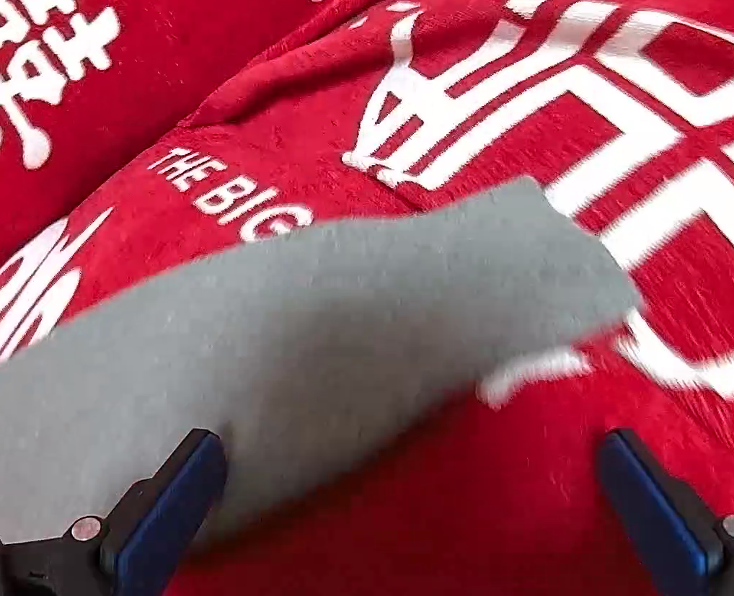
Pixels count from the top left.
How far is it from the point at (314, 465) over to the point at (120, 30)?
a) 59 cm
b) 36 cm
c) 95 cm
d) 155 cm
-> b
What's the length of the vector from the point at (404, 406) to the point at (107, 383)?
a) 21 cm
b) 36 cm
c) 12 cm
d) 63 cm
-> c
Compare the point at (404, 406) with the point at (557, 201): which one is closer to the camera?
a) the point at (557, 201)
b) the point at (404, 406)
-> b
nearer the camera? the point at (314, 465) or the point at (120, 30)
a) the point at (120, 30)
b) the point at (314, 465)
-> b
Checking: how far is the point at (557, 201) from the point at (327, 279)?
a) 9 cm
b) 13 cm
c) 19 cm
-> a
